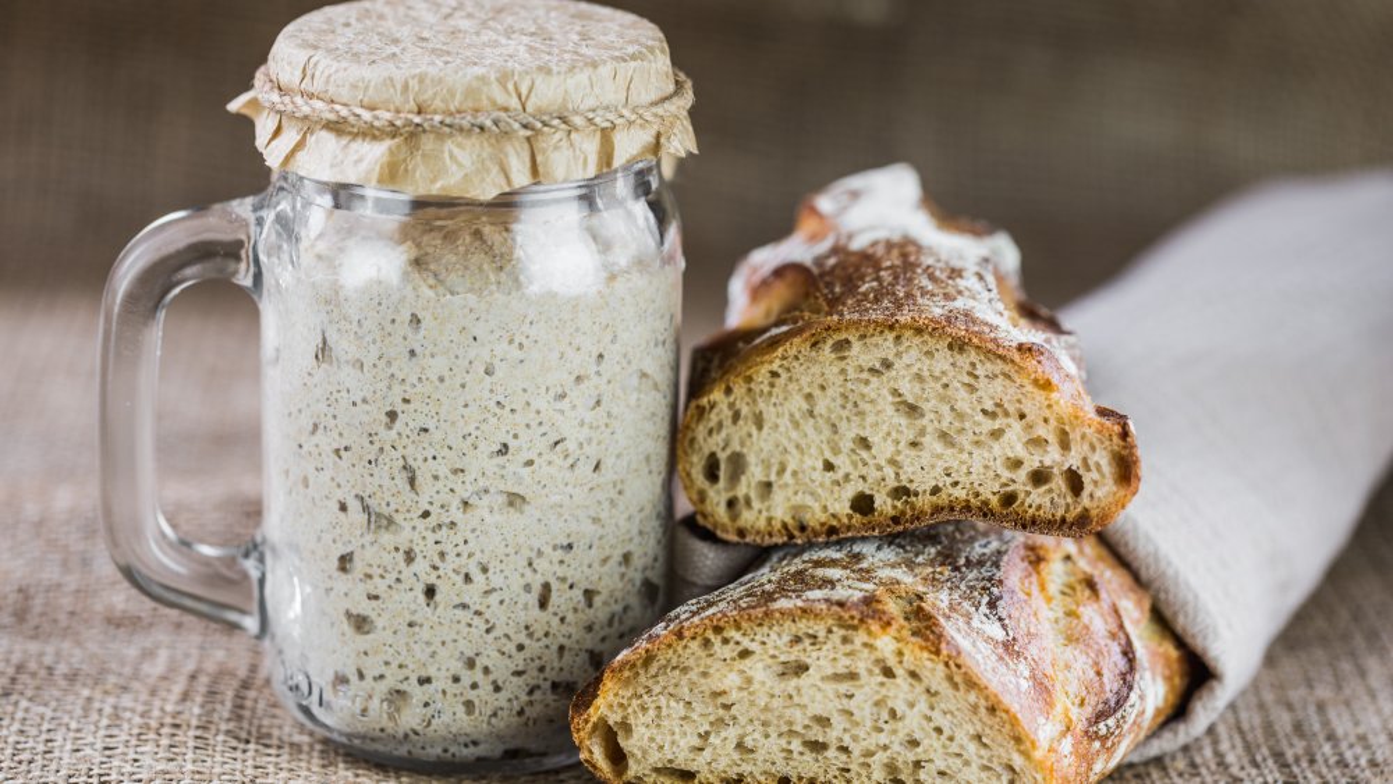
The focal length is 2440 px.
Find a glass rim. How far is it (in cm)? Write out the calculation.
Pixel: (503, 201)
Edges: (272, 187), (656, 184)
Span in the image = √((656 − 272)² + (187 − 184)²) = 384 px
Real span ≈ 7.3 cm
Depth = focal length × real span / span in the image = 2440 × 7.3 / 384 = 46.4 cm
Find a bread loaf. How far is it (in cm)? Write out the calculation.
Pixel: (895, 383)
Edges: (698, 350), (1129, 429)
Span in the image = √((1129 − 698)² + (429 − 350)²) = 438 px
Real span ≈ 8.7 cm
Depth = focal length × real span / span in the image = 2440 × 8.7 / 438 = 48.5 cm
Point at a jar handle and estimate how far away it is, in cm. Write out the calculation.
Pixel: (134, 411)
Edges: (163, 219), (167, 603)
Span in the image = √((167 − 163)² + (603 − 219)²) = 384 px
Real span ≈ 7.9 cm
Depth = focal length × real span / span in the image = 2440 × 7.9 / 384 = 50.2 cm
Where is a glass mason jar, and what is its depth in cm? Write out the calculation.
Pixel: (424, 450)
Edges: (407, 195), (440, 763)
Span in the image = √((440 − 407)² + (763 − 195)²) = 569 px
Real span ≈ 11.1 cm
Depth = focal length × real span / span in the image = 2440 × 11.1 / 569 = 47.6 cm
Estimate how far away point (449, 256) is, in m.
0.455
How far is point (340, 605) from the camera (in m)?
0.481
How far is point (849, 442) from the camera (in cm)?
48.2
